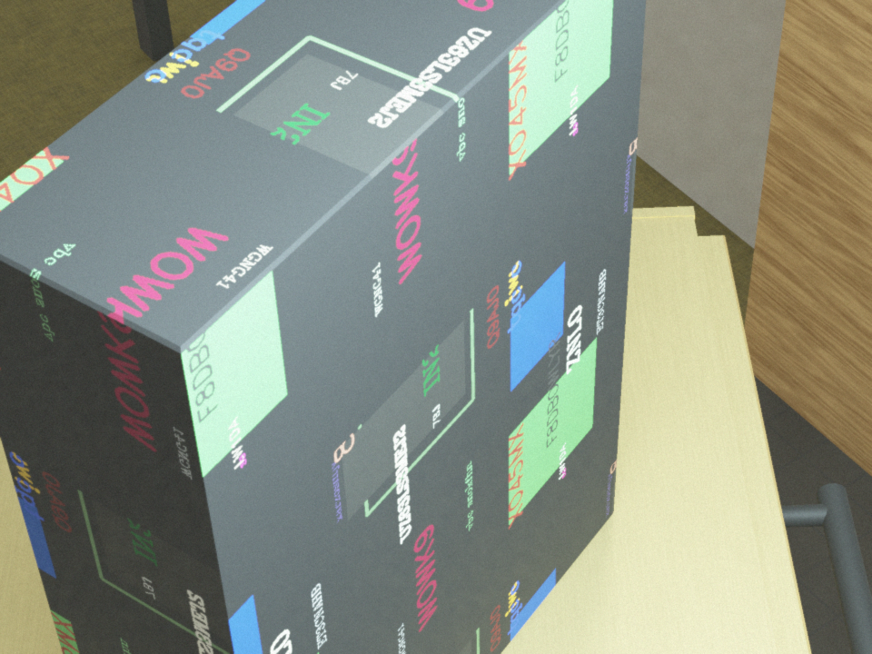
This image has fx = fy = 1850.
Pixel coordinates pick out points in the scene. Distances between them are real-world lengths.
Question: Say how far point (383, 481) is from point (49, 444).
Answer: 8.1 cm.

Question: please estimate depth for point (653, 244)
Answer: 68.3 cm.

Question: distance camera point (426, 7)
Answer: 41.5 cm.

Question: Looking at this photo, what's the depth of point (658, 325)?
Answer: 65.3 cm.

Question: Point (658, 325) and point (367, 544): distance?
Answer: 23.6 cm.

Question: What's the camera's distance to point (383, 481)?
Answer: 43.7 cm.

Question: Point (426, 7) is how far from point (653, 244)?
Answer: 28.3 cm.

